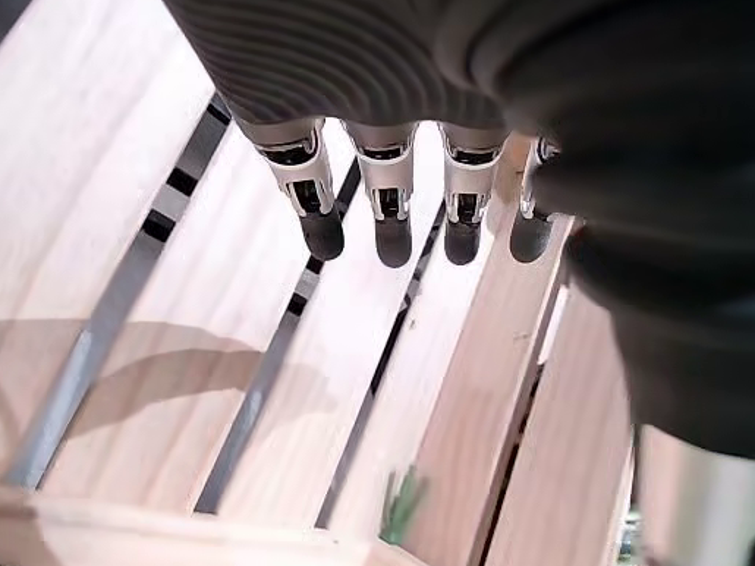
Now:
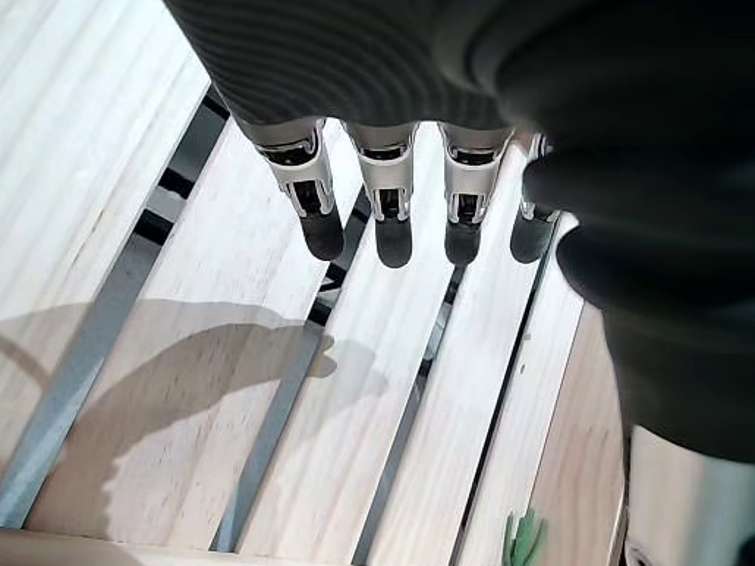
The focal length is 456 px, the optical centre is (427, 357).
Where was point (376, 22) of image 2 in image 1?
on the gripper
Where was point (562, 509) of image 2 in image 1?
[444, 466]
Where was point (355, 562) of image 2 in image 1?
[200, 508]
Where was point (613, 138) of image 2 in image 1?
on the gripper
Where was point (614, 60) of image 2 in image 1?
on the gripper
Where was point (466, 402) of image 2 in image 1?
[344, 351]
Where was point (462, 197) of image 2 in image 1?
on the gripper
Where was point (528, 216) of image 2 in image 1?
on the gripper
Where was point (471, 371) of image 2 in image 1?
[351, 319]
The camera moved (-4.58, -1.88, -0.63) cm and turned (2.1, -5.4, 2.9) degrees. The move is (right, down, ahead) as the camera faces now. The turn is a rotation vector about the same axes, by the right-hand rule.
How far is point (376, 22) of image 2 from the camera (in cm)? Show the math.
Match in image 1: it moves with the camera, so can't triangulate
Depth ≈ 6.3 cm
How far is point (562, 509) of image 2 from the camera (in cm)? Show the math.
Match in image 1: (444, 466)
Lens distortion: small
Corrected for the turn = (444, 466) rotated by (-2.1, 5.4, -2.9) degrees = (494, 483)
Parallax in x = 494 − 562 = -68 px
Pixels from centre = 494 − 427 = 67 px
Depth = (focal length × move right − pixels from centre × move ahead) ÷ parallax = (456 × (-4.58) − 67 × (-0.63)) ÷ (-68) = (-2088.48 − (-42.21)) ÷ (-68) = -2046.27 ÷ (-68) = 30.1 cm
